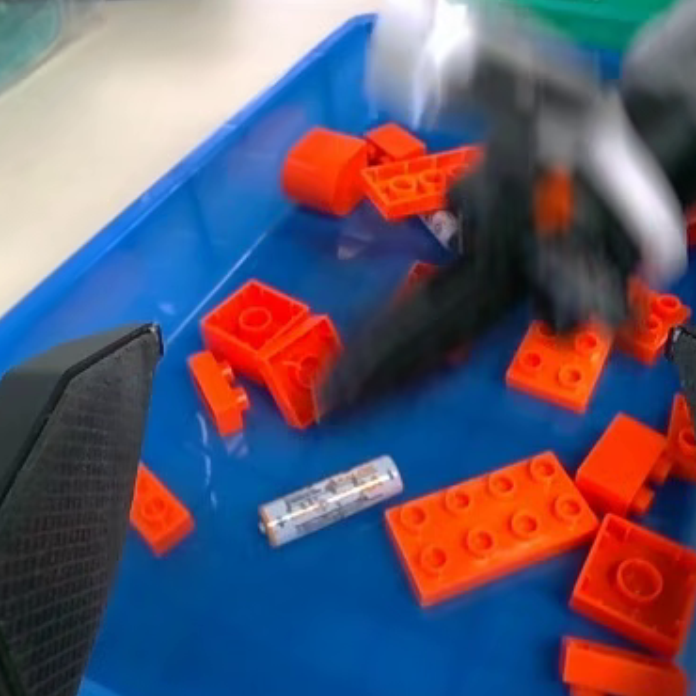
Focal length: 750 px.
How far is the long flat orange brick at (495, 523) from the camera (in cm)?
22.6
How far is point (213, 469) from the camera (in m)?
0.254
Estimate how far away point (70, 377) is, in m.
0.078
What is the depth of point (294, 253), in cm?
33.4
